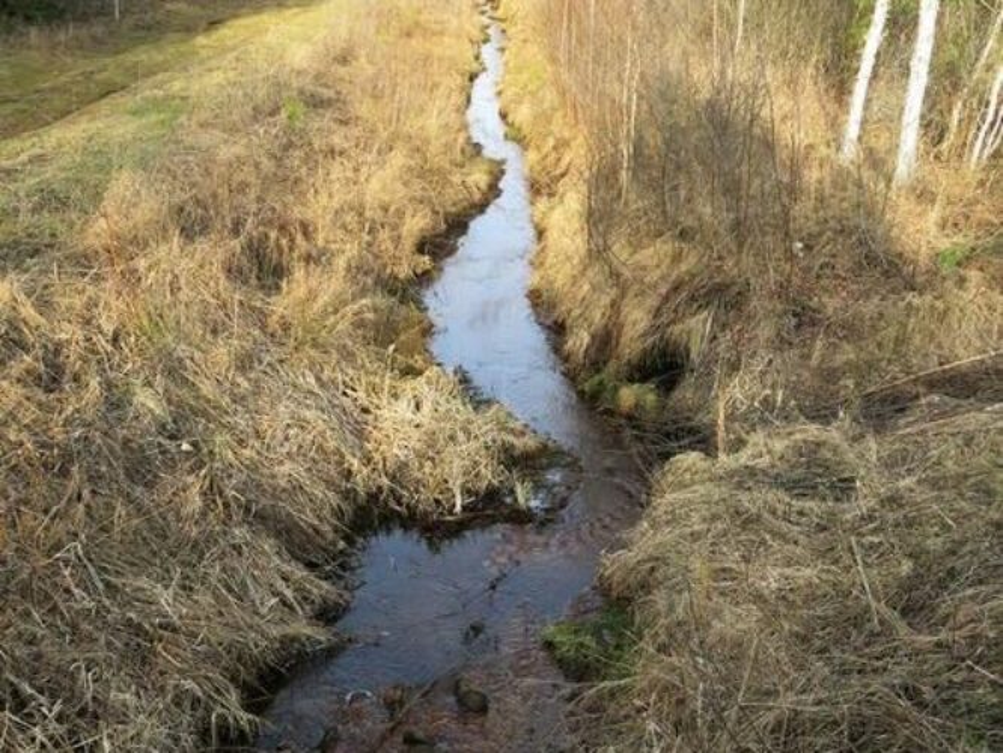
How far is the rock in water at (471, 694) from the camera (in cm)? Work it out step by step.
Opposite edges: (454, 688), (488, 711)
Real size ≈ 23.5 cm
Size in pixels = √((488 - 454)² + (711 - 688)²) = 41 px
Focal length ≈ 1040 px
Depth = focal length · real size / size in pixels = 1040 · 23.5 / 41 = 596.1 cm
